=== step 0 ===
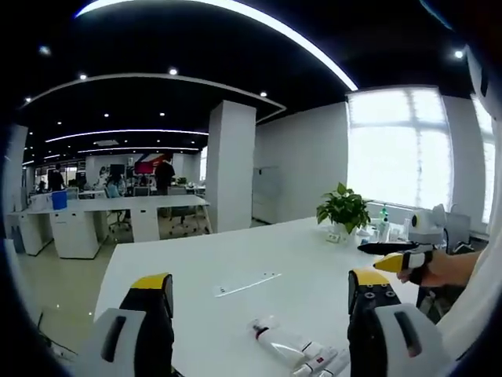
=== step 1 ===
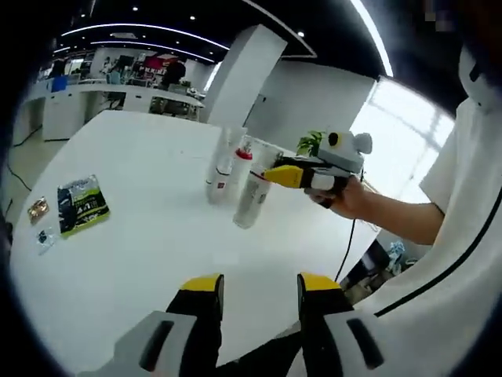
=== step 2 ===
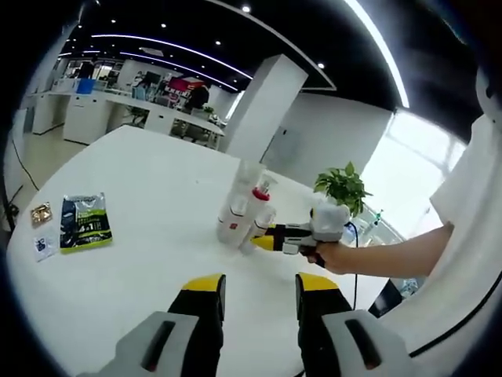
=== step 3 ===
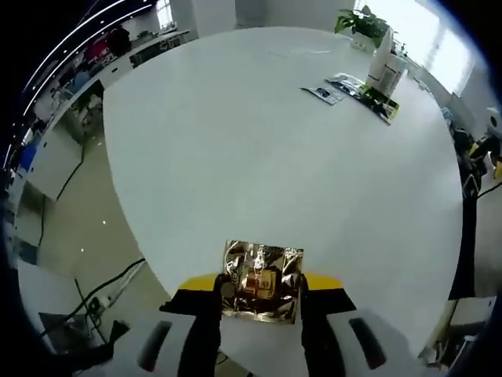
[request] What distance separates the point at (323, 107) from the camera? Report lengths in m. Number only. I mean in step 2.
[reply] 2.90
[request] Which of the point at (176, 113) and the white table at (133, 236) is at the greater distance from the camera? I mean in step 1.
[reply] point at (176, 113)
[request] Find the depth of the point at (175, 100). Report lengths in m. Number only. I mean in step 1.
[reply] 1.79
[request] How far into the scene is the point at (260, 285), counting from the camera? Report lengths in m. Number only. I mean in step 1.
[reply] 0.26
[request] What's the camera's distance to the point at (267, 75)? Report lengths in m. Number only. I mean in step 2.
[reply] 2.22
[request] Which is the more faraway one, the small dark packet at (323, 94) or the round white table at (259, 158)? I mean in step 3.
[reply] small dark packet
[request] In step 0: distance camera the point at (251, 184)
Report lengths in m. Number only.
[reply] 3.11
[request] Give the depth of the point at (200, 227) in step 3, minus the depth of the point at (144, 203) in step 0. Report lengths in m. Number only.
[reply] -1.91
